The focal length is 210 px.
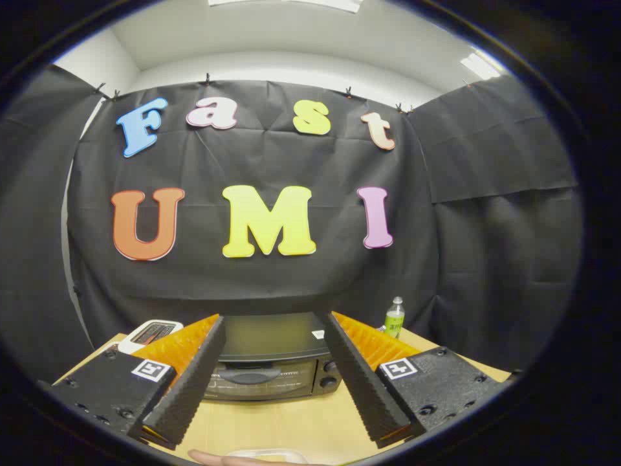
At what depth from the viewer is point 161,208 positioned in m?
0.633

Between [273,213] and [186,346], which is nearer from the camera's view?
[186,346]

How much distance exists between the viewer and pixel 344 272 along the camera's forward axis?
804 millimetres

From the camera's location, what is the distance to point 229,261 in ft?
2.257

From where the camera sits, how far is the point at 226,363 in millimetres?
271

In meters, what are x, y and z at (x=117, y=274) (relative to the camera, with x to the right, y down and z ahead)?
(-0.689, 0.170, 0.515)

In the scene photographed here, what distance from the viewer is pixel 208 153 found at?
2.430 feet

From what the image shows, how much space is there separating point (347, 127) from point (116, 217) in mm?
1168

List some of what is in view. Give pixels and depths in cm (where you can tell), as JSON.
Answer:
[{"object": "wooden table", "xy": [277, 424]}, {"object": "black toaster oven", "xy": [271, 362], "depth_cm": 29.2}, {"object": "small green-labelled bottle", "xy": [393, 317], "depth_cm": 55.9}, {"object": "pale dish", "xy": [268, 454]}]

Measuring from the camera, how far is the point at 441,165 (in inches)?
37.52

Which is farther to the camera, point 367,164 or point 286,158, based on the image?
point 367,164

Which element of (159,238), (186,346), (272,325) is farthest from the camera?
(159,238)

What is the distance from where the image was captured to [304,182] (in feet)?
2.842

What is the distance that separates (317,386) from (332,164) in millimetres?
929

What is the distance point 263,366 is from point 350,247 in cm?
62.6

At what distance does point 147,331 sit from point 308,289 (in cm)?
55.3

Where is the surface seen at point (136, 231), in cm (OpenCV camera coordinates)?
(-62.4, -1.5, 57.8)

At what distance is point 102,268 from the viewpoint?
0.489 metres
